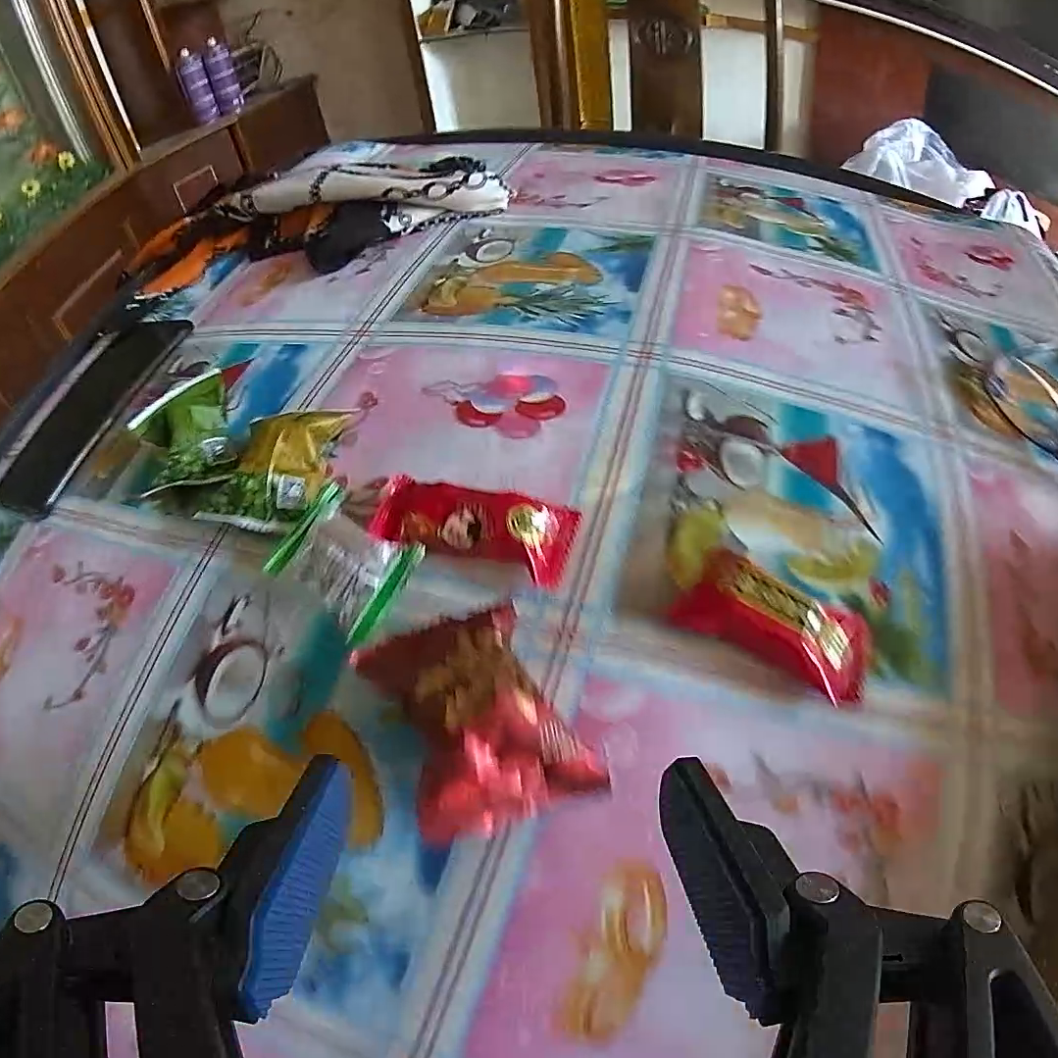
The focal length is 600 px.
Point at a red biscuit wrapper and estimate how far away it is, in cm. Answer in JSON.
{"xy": [475, 526], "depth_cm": 19.9}
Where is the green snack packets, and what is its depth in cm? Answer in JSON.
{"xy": [248, 464], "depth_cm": 21.8}
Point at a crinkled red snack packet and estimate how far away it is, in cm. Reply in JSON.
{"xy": [494, 717], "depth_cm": 15.3}
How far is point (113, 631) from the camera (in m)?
0.219
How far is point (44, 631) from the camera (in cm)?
22.6
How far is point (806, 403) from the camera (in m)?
0.235
